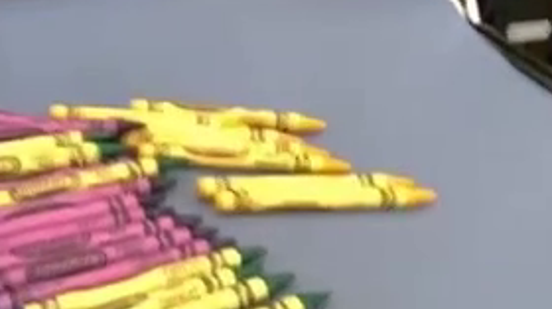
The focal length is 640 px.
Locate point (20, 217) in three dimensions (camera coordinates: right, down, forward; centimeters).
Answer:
(-9.6, 2.3, 22.8)

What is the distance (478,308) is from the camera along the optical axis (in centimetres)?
23.5

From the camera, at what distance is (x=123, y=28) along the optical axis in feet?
1.237

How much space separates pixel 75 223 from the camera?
0.229 m

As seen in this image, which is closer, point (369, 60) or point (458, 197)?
point (458, 197)

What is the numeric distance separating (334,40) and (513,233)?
6.73 inches

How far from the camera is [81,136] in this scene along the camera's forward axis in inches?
10.53

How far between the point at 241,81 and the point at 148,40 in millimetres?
65

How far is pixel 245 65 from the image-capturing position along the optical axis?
358 mm

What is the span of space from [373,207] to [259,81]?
0.348 feet

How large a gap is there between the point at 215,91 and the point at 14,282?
16.2 centimetres

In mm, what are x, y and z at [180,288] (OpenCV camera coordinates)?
(-32, 45, 210)

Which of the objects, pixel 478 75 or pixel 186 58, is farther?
pixel 478 75

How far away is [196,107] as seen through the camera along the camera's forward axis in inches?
12.17

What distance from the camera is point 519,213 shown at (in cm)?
28.6

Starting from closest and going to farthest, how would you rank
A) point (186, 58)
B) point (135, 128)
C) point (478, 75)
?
point (135, 128) < point (186, 58) < point (478, 75)

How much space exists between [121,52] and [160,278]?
0.584 ft

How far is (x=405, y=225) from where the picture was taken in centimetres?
26.8

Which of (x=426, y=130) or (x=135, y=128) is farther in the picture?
(x=426, y=130)

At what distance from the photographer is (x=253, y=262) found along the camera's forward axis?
0.231m

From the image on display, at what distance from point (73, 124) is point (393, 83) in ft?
0.579

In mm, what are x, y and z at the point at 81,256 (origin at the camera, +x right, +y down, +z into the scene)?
(-68, 35, 215)

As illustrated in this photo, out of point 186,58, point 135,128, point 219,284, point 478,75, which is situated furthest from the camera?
point 478,75
